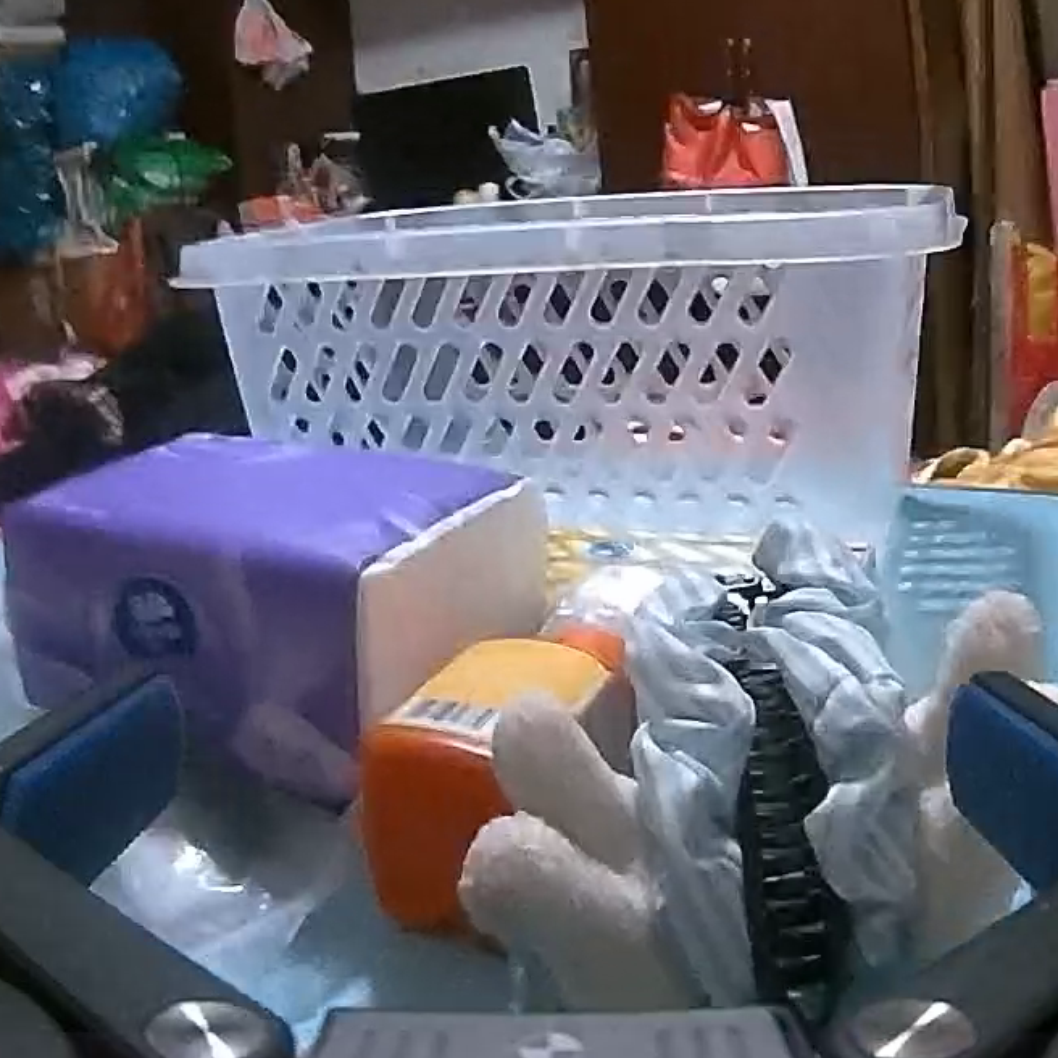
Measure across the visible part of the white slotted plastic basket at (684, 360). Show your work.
True size: about 25.0 cm
Opposite edges: (233, 362), (916, 362)
Apparent size = 916 - 233 = 683 px
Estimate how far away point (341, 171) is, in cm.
346.5
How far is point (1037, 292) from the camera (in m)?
2.585
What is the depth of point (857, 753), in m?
0.194
